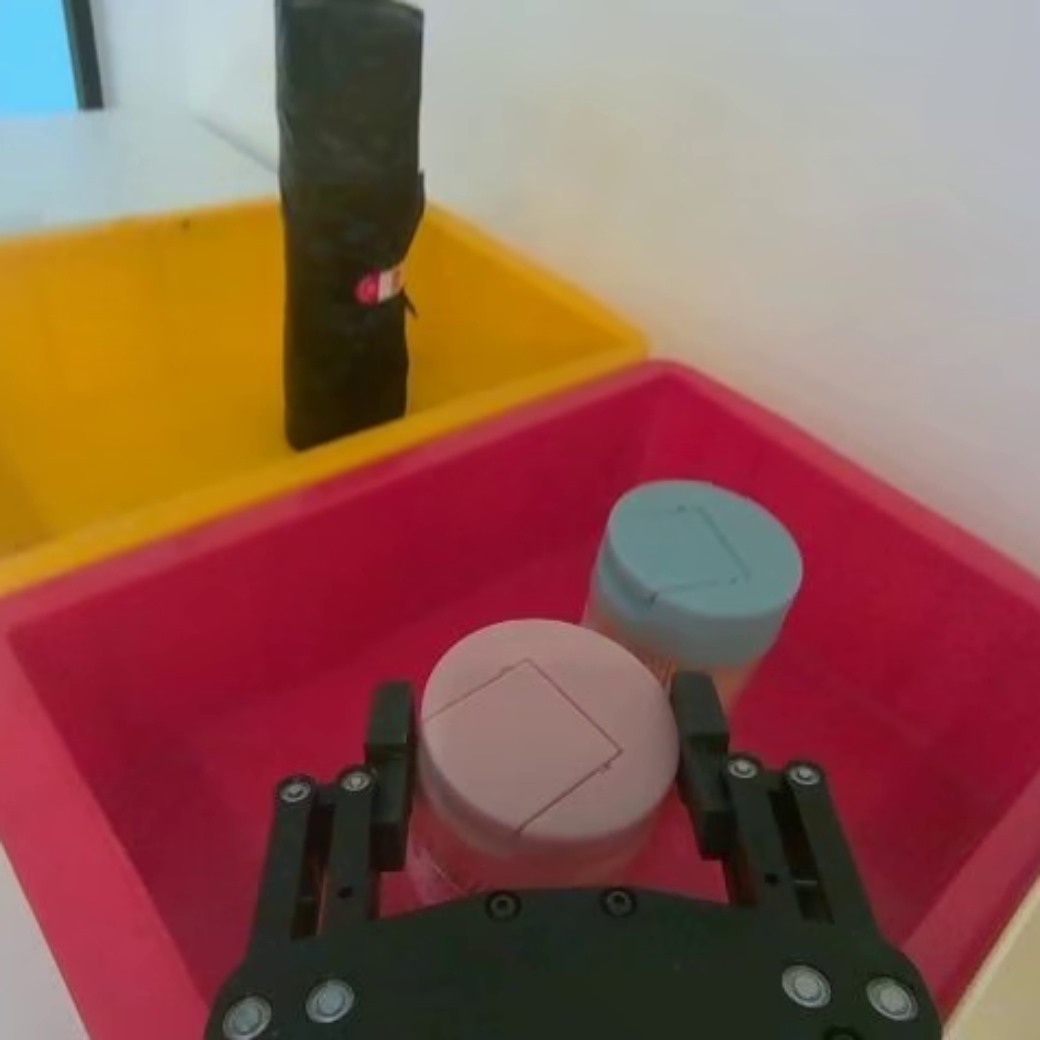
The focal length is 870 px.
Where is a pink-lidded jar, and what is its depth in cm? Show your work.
Location: (549, 733)
Edges: (420, 762), (676, 762)
Size in pixels = 676 − 420 = 256 px
Actual size ≈ 4.7 cm
Distance = focal length × actual size / size in pixels = 870 × 4.7 / 256 = 16.0 cm
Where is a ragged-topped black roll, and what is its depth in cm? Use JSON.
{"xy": [350, 46], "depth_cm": 24.7}
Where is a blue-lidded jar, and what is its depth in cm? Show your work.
Location: (700, 571)
Edges: (601, 547), (783, 622)
Size in pixels = √((783 − 601)² + (622 − 547)²) = 197 px
Actual size ≈ 4.6 cm
Distance = focal length × actual size / size in pixels = 870 × 4.6 / 197 = 20.3 cm
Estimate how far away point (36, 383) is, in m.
0.342
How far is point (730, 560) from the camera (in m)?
0.210
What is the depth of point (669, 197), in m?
0.362
